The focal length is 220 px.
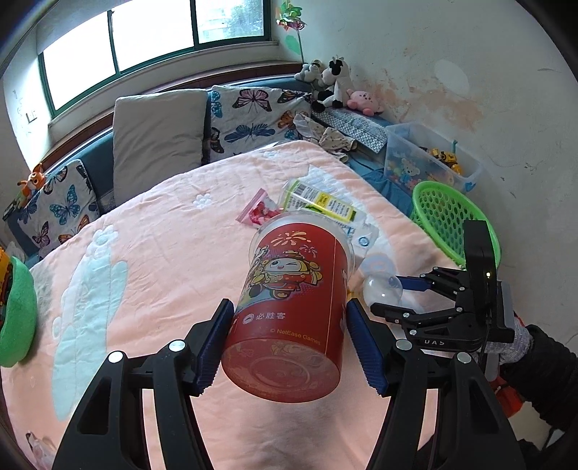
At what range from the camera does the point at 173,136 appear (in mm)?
873

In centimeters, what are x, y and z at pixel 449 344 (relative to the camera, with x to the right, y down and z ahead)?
(15.0, 9.2, 15.3)

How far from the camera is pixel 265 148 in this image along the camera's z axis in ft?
1.857

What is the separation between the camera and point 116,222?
401mm

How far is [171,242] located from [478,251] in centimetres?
43.3

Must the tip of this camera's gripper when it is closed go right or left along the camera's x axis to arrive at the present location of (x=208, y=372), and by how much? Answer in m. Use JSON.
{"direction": "left", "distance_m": 0.031}

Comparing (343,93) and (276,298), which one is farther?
(343,93)

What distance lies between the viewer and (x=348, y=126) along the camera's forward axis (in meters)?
1.080

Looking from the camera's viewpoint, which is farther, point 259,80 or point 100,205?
point 259,80

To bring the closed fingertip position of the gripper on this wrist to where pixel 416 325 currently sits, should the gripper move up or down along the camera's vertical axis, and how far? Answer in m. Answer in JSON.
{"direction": "down", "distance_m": 0.046}

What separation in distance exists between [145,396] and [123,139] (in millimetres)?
1093

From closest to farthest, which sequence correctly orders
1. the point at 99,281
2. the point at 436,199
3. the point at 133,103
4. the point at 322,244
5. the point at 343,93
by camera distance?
the point at 322,244 → the point at 99,281 → the point at 436,199 → the point at 133,103 → the point at 343,93

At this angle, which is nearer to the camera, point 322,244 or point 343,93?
point 322,244

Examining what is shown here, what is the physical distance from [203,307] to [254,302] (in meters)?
0.226

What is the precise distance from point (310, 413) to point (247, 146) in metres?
1.112

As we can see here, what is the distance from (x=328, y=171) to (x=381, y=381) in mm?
476

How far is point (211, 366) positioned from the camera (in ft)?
0.255

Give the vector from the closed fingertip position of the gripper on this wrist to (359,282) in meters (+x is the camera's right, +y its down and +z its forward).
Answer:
(0.105, 0.019, 0.186)

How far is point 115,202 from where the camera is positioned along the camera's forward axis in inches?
34.91

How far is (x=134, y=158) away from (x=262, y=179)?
0.815m

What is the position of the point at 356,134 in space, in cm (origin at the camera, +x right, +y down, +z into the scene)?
(36.7, -60.1, 105.5)

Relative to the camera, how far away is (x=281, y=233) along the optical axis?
135 millimetres

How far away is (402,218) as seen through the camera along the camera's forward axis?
0.391 m

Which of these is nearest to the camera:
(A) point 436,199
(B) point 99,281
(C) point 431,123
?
(B) point 99,281

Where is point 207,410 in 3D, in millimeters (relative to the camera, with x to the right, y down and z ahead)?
(-98, 199, 203)

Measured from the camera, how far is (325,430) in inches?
7.44

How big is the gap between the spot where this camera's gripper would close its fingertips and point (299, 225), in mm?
49
